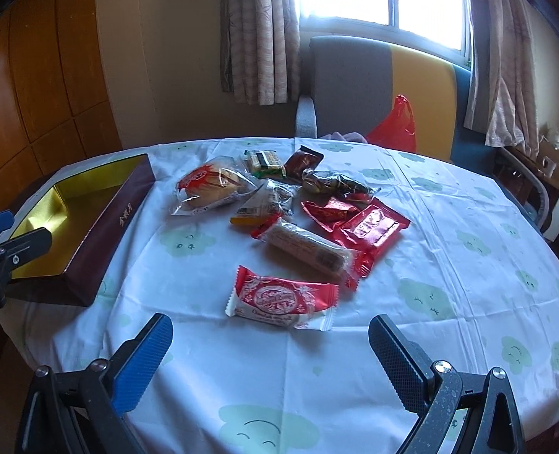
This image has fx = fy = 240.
1. I'm wondering how far the point at column 243, row 232 is from the point at column 135, row 76. Report lengths in inches. Just the number.
67.4
2. I'm wondering how far the point at column 331, row 222 is from the point at column 120, row 133. Report lengths in inches. Just the number.
77.6
3. I'm wondering how far the point at column 323, row 384 is from the point at column 99, row 147. Report lengths in inches. Just the number.
76.2
4. I need to know: is the point at column 323, row 384 over 10 inches from the camera?
Nope.
